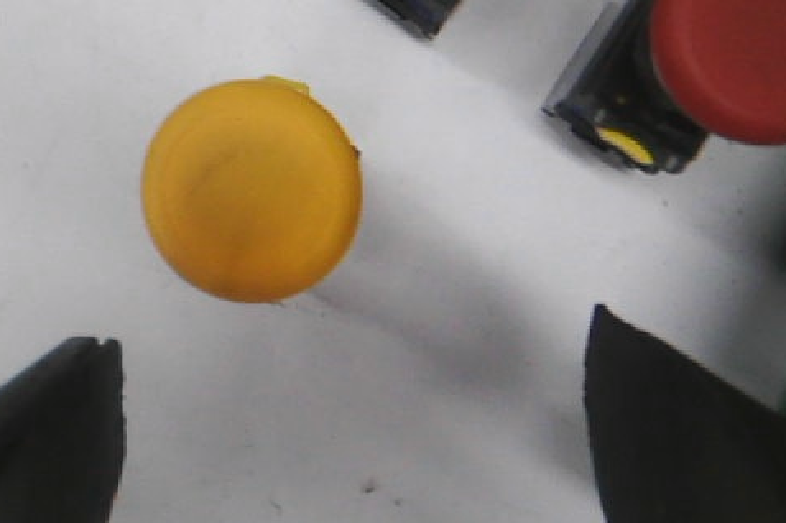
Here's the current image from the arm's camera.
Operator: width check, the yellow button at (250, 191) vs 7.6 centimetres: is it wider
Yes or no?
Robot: no
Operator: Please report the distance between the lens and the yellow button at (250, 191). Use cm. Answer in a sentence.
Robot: The estimated depth of the yellow button at (250, 191) from the camera is 13.9 centimetres.
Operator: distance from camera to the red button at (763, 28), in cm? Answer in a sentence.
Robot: The red button at (763, 28) is at a depth of 14.0 centimetres.
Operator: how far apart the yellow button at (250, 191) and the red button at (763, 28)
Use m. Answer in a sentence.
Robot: The yellow button at (250, 191) and the red button at (763, 28) are 0.092 metres apart.
